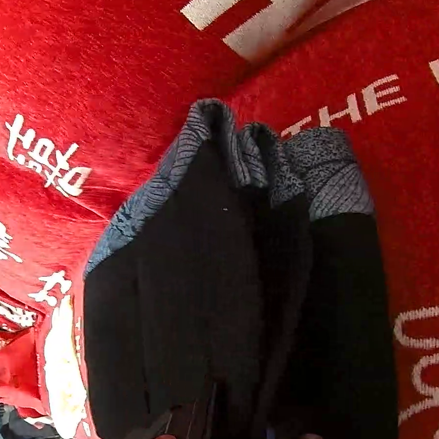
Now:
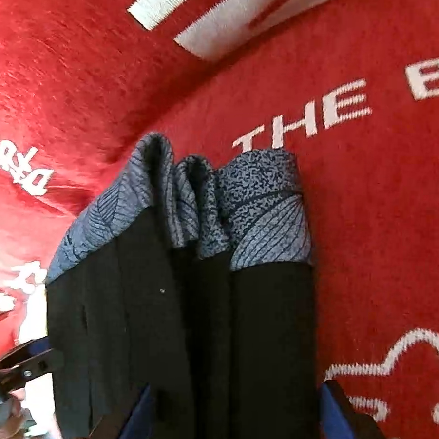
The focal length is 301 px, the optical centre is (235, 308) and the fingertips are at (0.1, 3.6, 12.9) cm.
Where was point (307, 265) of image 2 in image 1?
[373, 220]
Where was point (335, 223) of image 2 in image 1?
[388, 190]
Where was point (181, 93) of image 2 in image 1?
[226, 91]
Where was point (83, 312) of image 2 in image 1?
[135, 285]
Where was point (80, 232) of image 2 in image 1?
[137, 200]
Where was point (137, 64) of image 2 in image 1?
[187, 62]
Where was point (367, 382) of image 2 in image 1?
[435, 323]
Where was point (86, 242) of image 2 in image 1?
[144, 208]
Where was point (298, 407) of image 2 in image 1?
[377, 352]
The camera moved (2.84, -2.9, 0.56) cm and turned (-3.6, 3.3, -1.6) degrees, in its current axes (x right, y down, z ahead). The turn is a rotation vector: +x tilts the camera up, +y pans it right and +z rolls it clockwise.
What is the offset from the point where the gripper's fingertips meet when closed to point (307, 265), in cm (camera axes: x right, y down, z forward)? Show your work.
Same point in image 1: (373, 220)
Lens distortion: too large to triangulate
Estimated depth ≈ 11.7 cm
Right of the camera = (x − centre x) × depth ÷ focal length = (307 − 235) × 11.7 ÷ 301 = 2.8 cm
Down from the camera = (y − centre y) × depth ÷ focal length = (265 − 308) × 11.7 ÷ 301 = -1.7 cm
From the fingertips = (right, down, depth) − fingertips = (2.8, -1.7, 11.7) − (0.1, 3.6, 12.9) = (2.7, -5.3, -1.2) cm
Between the fingers? no
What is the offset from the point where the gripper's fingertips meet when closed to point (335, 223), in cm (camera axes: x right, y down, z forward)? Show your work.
Same point in image 1: (388, 190)
Lens distortion: too large to triangulate
Estimated depth ≈ 12.8 cm
Right of the camera ≈ 4.6 cm
Down from the camera ≈ -3.9 cm
From the fingertips = (right, down, depth) − fingertips = (4.6, -3.9, 12.8) − (0.1, 3.6, 12.9) = (4.5, -7.5, -0.1) cm
Between the fingers? no
